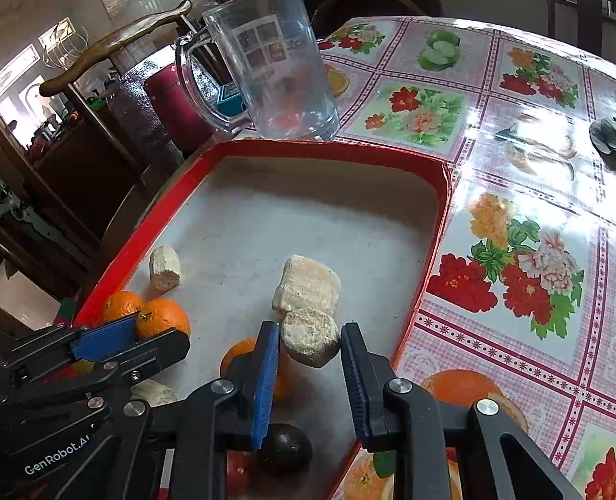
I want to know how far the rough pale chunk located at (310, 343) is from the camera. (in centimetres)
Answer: 11.4 cm
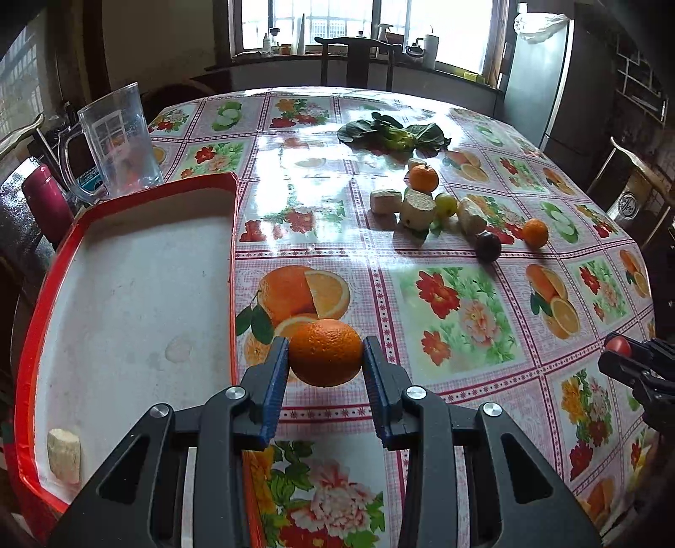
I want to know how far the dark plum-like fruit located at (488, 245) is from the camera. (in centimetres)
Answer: 20.0 cm
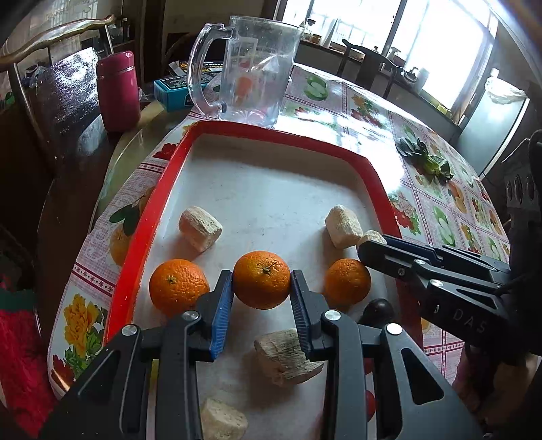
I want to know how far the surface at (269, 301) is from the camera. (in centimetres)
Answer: 10.8 cm
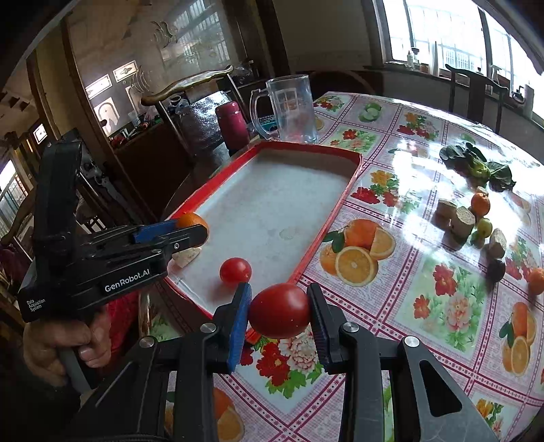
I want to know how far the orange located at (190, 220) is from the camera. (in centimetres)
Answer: 19.5 cm
